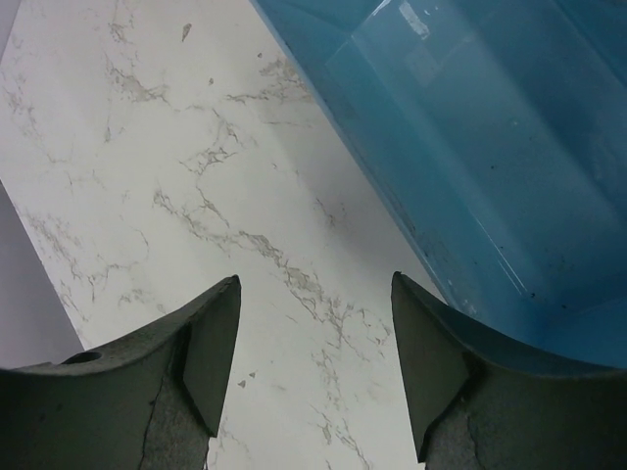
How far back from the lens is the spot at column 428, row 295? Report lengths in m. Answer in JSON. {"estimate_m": 0.120}
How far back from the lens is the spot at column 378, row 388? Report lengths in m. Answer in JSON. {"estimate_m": 0.209}
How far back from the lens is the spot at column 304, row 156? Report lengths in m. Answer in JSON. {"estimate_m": 0.210}
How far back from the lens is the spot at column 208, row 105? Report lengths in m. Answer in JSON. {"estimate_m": 0.240}
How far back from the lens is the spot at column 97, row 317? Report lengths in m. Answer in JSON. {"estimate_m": 0.345}
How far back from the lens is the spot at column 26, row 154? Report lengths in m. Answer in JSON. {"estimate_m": 0.366}
